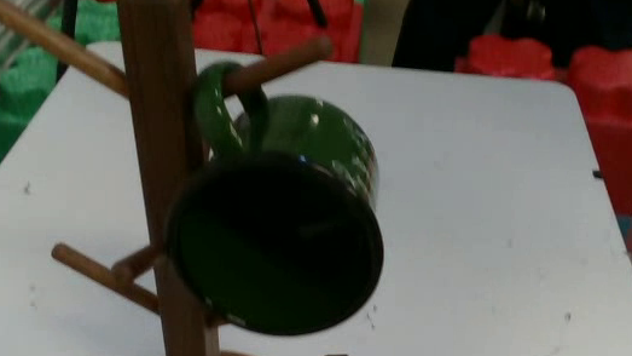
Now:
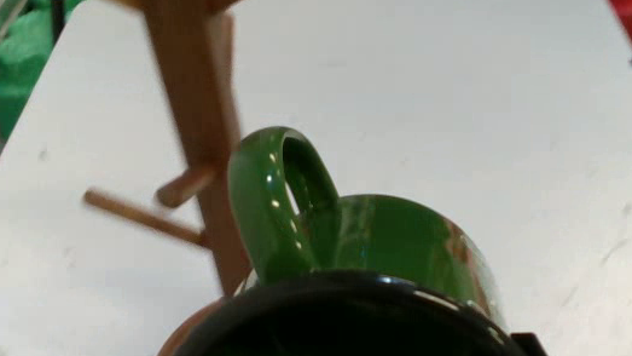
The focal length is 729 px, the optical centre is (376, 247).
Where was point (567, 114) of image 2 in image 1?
[526, 218]
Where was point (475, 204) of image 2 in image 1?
[427, 293]
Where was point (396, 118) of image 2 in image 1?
hidden
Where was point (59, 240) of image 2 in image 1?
[26, 277]
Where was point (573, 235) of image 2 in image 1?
[514, 337]
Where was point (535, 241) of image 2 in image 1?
[478, 338]
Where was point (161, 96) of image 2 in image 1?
hidden
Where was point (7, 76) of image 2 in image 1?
[6, 105]
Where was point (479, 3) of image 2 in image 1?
[462, 100]
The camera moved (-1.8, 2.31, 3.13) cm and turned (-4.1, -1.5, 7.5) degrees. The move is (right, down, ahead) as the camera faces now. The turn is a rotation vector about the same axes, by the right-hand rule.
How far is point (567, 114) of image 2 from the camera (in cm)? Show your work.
In image 1: (526, 218)
Lens distortion: small
Without the rotation = (526, 218) rotated by (4.1, 1.5, -7.5) degrees = (538, 144)
Parallax in y = 144 − 114 = 30 px
Pixels from centre = 144 − 247 = -103 px
Depth = (focal length × move down − pixels from centre × move ahead) ÷ parallax = (729 × 2.31 − (-103) × 3.13) ÷ 30 = (1683.99 − (-322.39)) ÷ 30 = 2006.38 ÷ 30 = 66.9 cm
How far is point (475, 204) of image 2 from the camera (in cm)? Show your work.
In image 1: (427, 293)
Lens distortion: small
Without the rotation = (427, 293) rotated by (4.1, 1.5, -7.5) degrees = (448, 233)
Parallax in y = 233 − 204 = 29 px
Pixels from centre = 233 − 247 = -14 px
Depth = (focal length × move down − pixels from centre × move ahead) ÷ parallax = (729 × 2.31 − (-14) × 3.13) ÷ 29 = (1683.99 − (-43.82)) ÷ 29 = 1727.81 ÷ 29 = 59.6 cm
